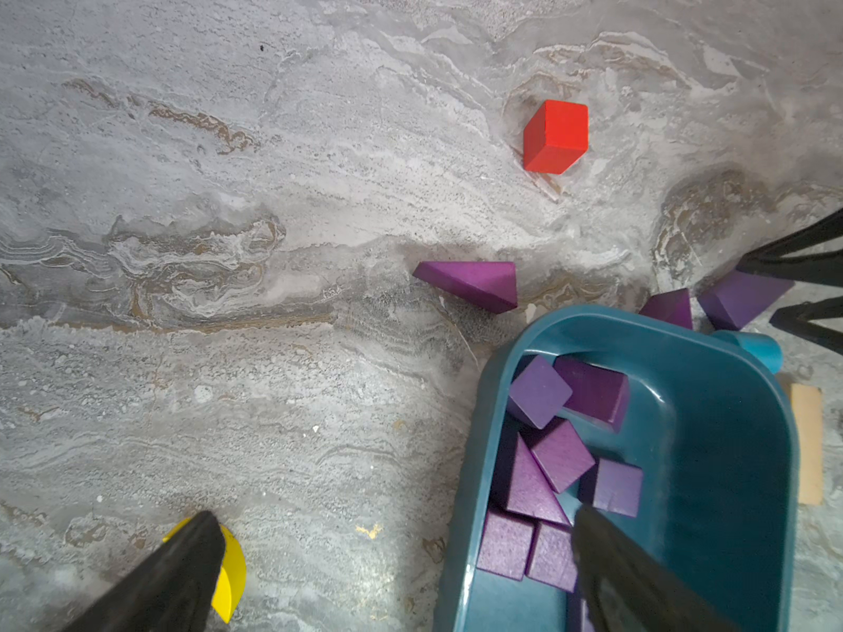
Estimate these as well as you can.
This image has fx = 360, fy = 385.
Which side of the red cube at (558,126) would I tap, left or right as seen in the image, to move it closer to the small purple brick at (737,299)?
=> Left.
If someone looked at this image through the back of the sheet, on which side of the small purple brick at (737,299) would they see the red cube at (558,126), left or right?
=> Right.
